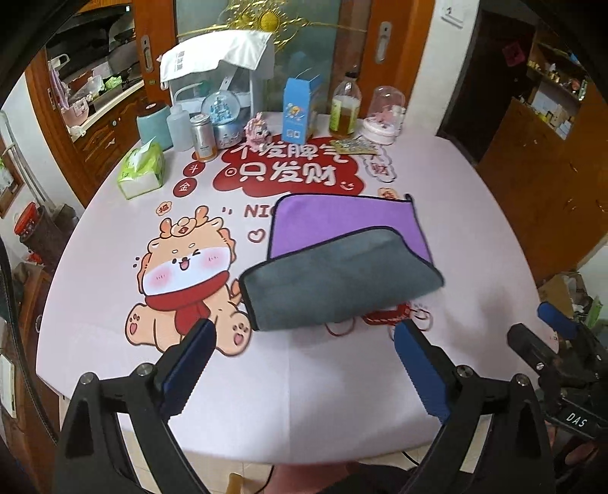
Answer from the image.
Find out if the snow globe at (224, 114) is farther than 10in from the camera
yes
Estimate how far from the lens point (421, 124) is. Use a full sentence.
Point (421, 124) has a depth from the camera of 27.4in.
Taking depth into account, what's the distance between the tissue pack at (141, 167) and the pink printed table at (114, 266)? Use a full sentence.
The 3D distance between the tissue pack at (141, 167) and the pink printed table at (114, 266) comes to 8.8in.
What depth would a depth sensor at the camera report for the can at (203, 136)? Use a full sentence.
The camera is separated from the can at (203, 136) by 17.5in.
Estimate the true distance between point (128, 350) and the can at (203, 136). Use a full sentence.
Between point (128, 350) and the can at (203, 136), the distance is 18.0in.
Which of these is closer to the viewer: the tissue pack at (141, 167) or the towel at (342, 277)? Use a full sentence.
Of the two, the tissue pack at (141, 167) and the towel at (342, 277), the one nearest the camera is the towel.
